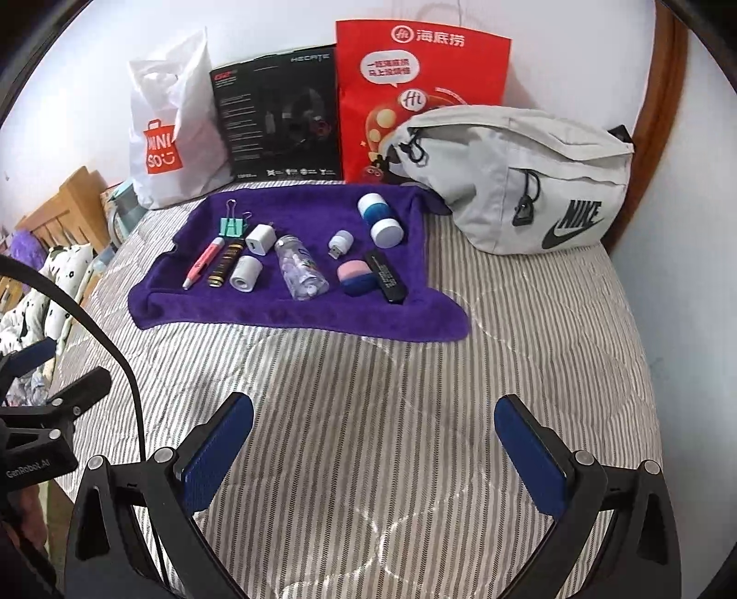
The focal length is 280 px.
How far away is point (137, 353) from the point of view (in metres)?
0.259

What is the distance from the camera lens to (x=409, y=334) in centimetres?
26.3

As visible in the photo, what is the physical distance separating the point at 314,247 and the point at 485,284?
0.695 feet

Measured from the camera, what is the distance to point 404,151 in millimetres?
309

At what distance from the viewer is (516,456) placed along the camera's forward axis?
85 millimetres

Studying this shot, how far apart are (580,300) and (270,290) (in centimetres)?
39.1

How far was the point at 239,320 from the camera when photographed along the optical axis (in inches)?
10.69

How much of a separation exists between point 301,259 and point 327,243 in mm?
67

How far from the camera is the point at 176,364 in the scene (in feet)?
0.838

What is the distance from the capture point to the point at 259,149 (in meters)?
0.393

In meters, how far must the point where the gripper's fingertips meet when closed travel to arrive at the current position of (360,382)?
0.125

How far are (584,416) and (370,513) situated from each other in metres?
0.230

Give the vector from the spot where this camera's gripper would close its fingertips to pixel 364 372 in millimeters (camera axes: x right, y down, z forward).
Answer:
(-11, 18, 127)

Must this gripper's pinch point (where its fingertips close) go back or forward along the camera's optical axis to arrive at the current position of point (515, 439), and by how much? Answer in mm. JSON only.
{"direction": "back", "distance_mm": 42}

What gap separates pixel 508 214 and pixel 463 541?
1.074 ft

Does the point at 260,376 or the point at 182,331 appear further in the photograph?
the point at 182,331

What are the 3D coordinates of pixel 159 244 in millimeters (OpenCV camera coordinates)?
(-367, -118, 370)

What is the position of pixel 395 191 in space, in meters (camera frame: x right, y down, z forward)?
(0.029, -0.166, 0.360)

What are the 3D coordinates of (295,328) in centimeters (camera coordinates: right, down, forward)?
(-8.0, 1.5, 28.0)

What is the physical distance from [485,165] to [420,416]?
25.8cm

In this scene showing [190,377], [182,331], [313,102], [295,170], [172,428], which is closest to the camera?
[172,428]

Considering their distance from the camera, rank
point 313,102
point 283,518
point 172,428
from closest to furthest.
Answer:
point 283,518
point 172,428
point 313,102

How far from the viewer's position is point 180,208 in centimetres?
42.8

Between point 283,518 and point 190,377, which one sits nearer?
point 283,518

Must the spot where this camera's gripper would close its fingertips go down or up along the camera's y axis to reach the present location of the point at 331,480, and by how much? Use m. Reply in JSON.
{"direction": "down", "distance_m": 0.099}

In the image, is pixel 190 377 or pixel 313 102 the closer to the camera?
pixel 190 377

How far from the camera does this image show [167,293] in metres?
0.264
